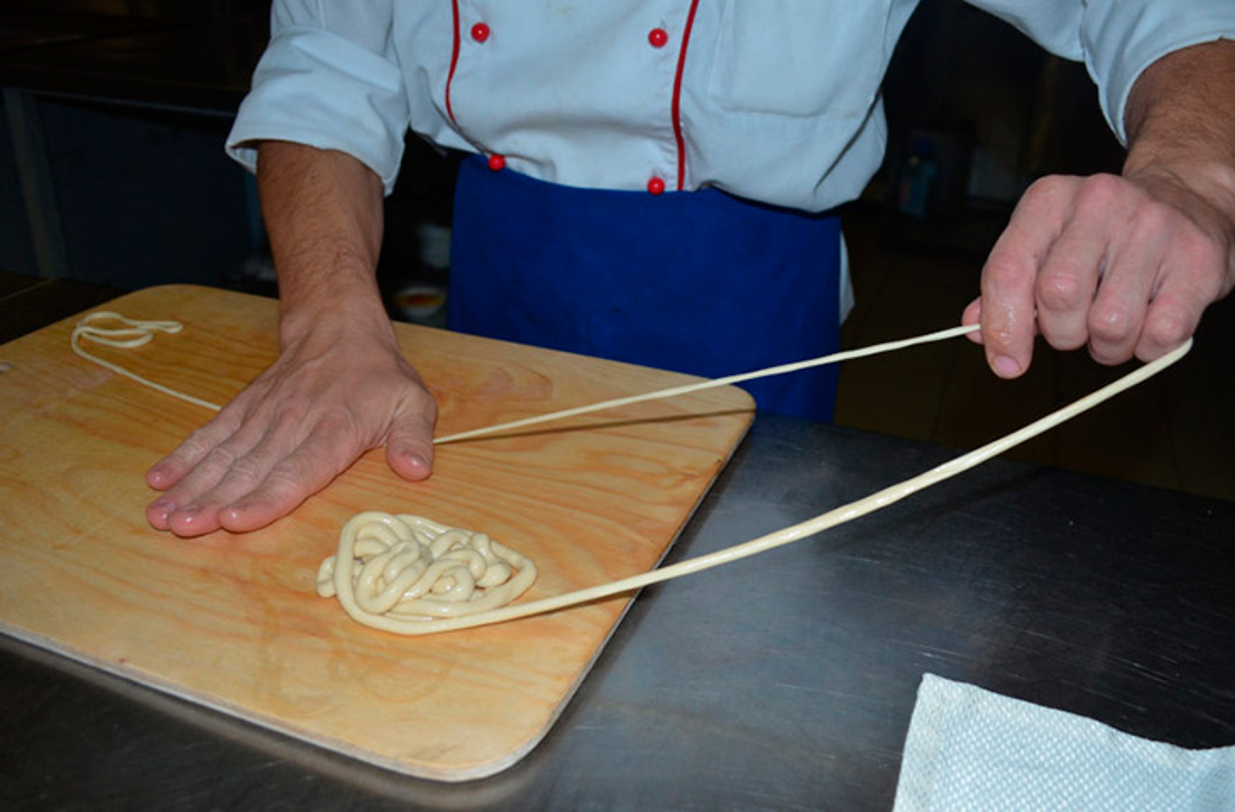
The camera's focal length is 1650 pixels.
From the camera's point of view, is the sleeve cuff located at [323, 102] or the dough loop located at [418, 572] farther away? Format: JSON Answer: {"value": "sleeve cuff"}
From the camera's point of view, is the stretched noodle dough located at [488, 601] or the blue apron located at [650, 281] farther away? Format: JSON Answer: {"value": "blue apron"}
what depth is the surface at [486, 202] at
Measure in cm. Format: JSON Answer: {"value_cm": 136.5}
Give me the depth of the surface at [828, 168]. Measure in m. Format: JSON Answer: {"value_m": 1.271}
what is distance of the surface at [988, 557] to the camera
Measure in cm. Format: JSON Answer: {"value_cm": 106.4}
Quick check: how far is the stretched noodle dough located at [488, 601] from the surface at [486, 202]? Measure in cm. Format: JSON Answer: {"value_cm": 46.4}
